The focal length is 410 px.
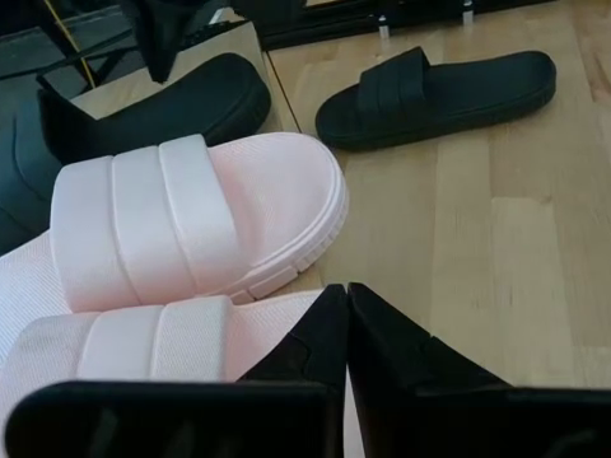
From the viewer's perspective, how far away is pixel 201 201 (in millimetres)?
173

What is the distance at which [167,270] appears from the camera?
0.551 feet

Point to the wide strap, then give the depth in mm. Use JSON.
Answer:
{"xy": [393, 83], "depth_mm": 401}

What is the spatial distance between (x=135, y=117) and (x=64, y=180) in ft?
0.338

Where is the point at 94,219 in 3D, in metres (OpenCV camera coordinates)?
(-0.090, -0.004, 0.176)

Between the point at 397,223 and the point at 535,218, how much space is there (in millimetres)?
113

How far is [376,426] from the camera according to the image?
0.075 m

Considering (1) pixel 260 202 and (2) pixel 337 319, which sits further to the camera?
(1) pixel 260 202

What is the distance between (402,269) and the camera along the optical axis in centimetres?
34.8

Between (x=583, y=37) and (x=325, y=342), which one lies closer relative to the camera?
(x=325, y=342)

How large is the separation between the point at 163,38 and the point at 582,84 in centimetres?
39.3

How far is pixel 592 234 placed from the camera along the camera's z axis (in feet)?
1.033

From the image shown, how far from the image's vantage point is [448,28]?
53.1 cm

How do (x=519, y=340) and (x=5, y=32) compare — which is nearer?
(x=519, y=340)

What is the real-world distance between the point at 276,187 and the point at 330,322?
13.2 centimetres

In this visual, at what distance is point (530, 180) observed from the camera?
36.1 cm

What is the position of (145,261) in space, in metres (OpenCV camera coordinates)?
(-0.065, 0.013, 0.167)

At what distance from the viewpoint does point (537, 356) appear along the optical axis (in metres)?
0.277
